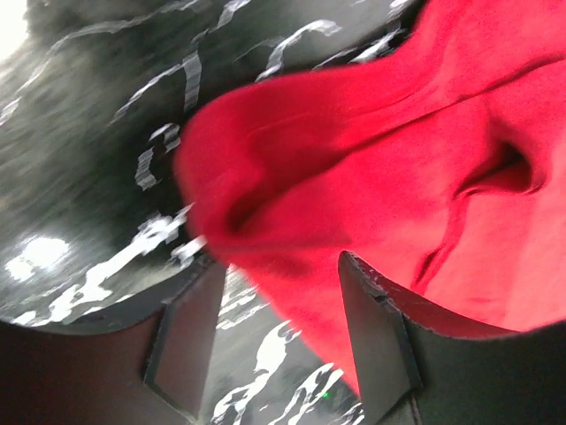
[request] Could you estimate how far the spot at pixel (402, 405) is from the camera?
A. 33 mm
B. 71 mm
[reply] B. 71 mm
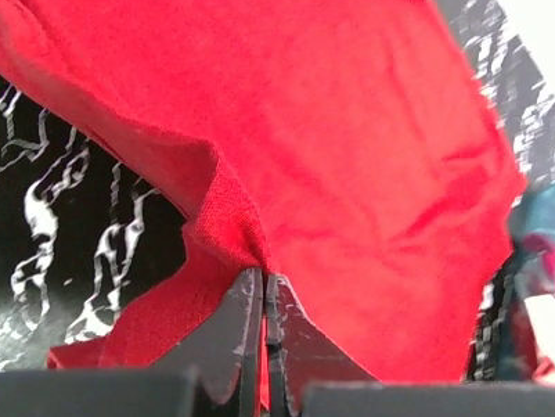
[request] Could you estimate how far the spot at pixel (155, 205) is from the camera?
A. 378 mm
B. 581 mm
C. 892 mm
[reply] A. 378 mm
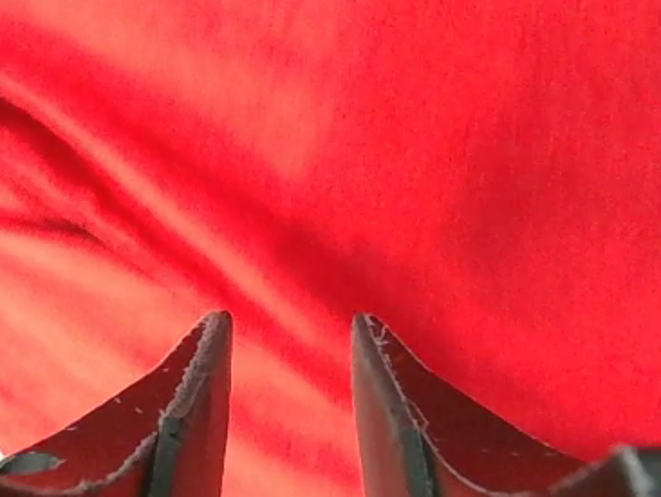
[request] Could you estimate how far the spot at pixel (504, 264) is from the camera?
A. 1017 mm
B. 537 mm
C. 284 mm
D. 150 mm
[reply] D. 150 mm
